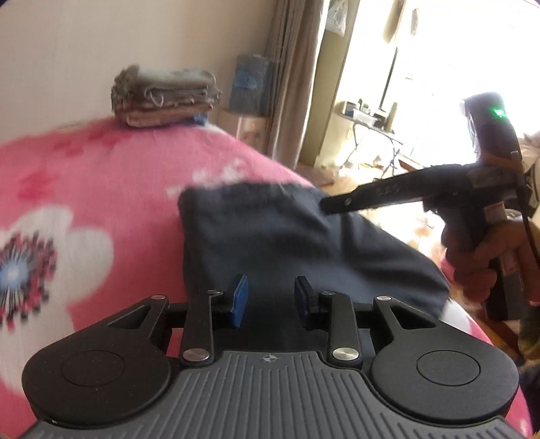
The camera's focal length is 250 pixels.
What's nearer the camera in this picture, the surface at (x=89, y=104) or the surface at (x=120, y=333)?

The surface at (x=120, y=333)

Now determine: the surface at (x=190, y=31) or the surface at (x=273, y=62), which is farther from the camera?

The surface at (x=273, y=62)

Of the surface at (x=69, y=231) and the surface at (x=278, y=119), which sits deeper in the scene?

The surface at (x=278, y=119)

I'd like the distance from the camera to the surface at (x=89, y=193). [millimeters]

284 mm

